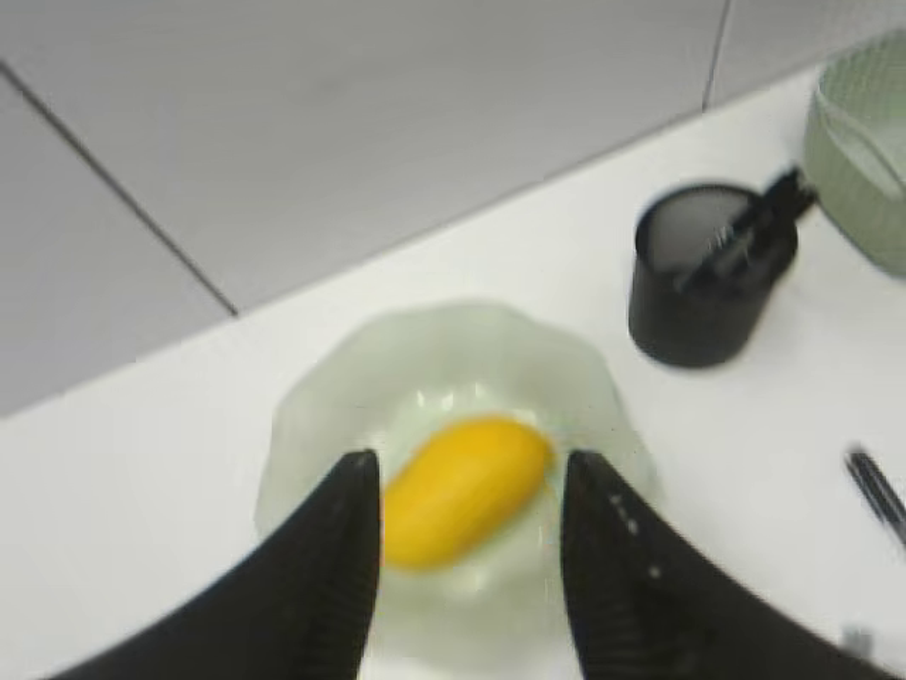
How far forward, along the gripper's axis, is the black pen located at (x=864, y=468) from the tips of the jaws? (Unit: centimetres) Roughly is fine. 24
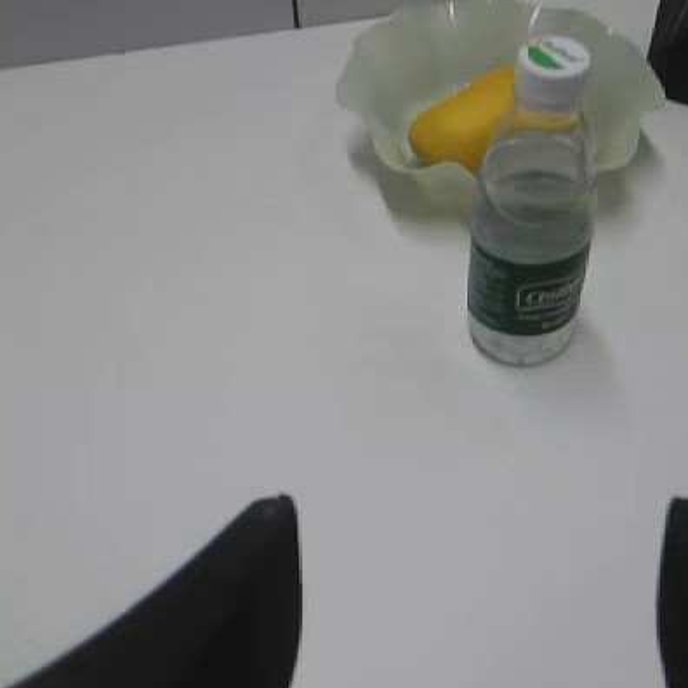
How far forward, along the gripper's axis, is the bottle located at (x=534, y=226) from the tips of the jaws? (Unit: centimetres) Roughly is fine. 28
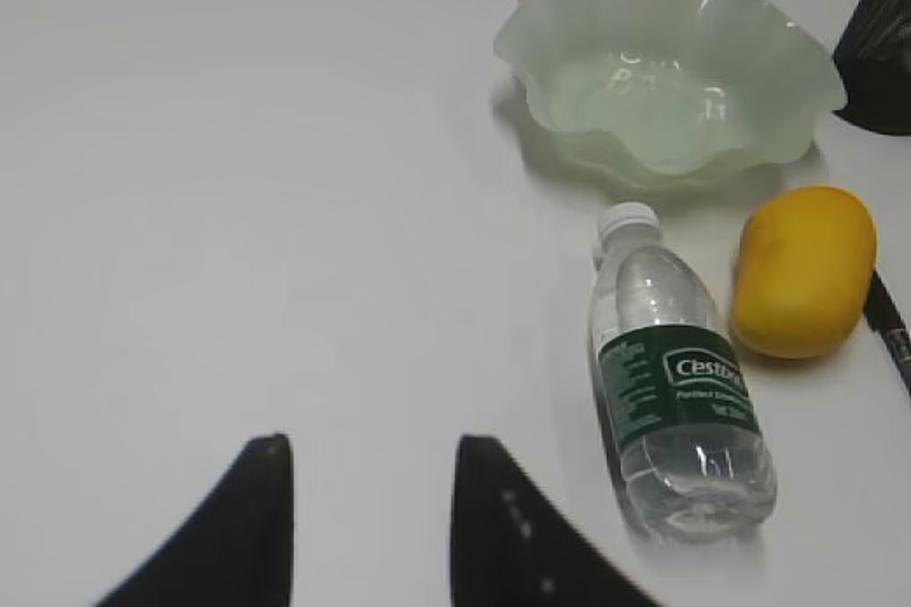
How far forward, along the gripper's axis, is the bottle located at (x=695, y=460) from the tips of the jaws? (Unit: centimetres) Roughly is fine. 20
